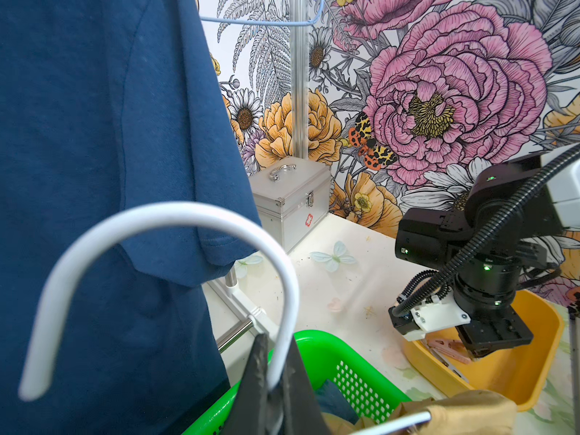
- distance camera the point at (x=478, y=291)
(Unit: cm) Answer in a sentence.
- The z-distance from the camera to the point at (x=478, y=291) is 28.4 centimeters.
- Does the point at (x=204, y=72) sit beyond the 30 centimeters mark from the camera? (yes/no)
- No.
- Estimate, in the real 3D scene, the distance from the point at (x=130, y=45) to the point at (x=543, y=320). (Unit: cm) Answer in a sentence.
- A straight line from the point at (x=130, y=45) to the point at (x=543, y=320) would be 65.1 centimeters long.
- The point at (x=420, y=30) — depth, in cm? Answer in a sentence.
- From the lens, the point at (x=420, y=30) is about 52.2 centimeters away.
